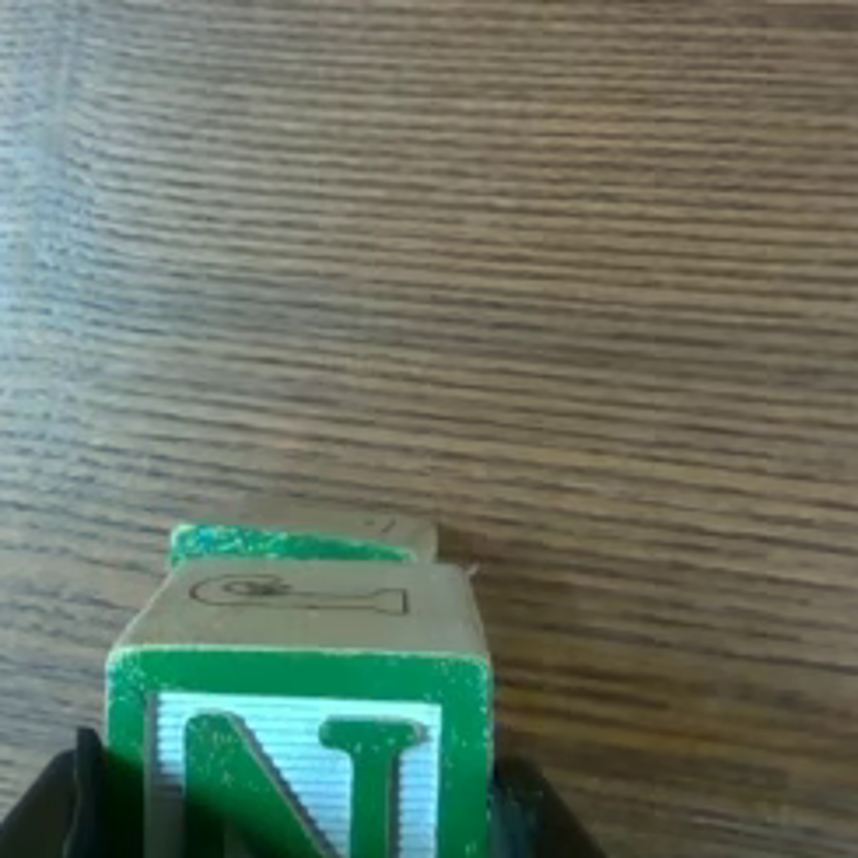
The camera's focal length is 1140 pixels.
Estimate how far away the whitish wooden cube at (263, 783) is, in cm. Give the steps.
Physical span ≈ 2.9 cm
Edges: (114, 777), (485, 793)
Span in the image = sqrt((485 - 114)^2 + (793 - 777)^2) = 371 px
Distance from the camera = focal length * physical span / span in the image = 1140 * 2.9 / 371 = 8.9 cm
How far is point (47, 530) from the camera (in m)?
0.176
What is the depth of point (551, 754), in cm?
16.1
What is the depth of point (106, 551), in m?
0.174
